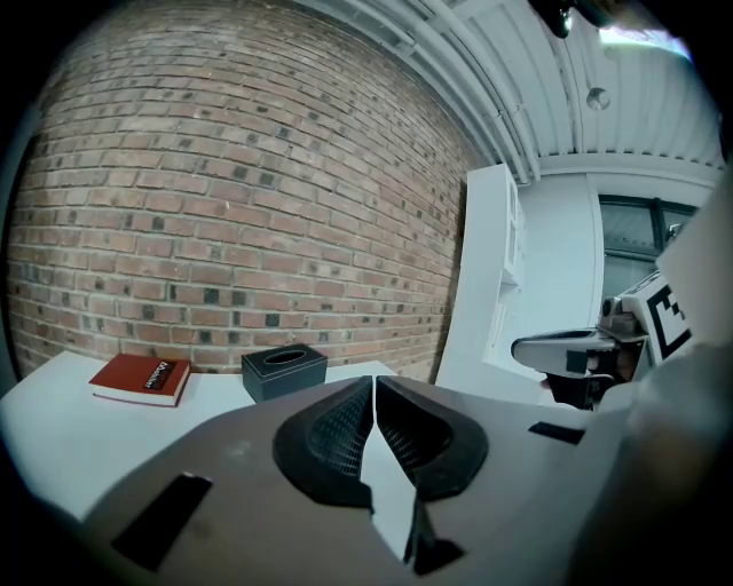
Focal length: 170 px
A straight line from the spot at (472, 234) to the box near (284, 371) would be 1095 mm long.
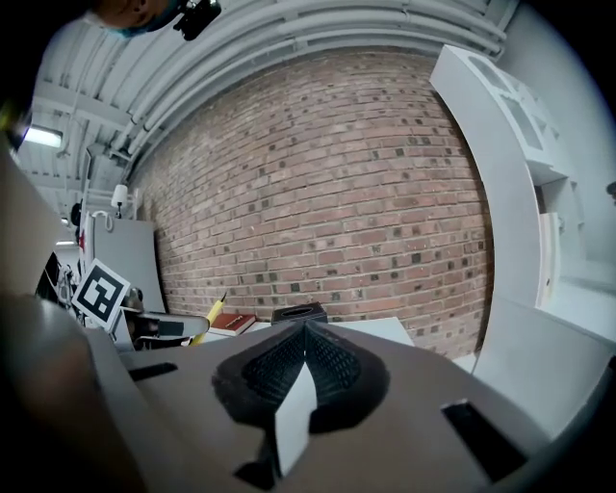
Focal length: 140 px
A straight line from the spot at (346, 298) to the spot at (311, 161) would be 621 mm long.
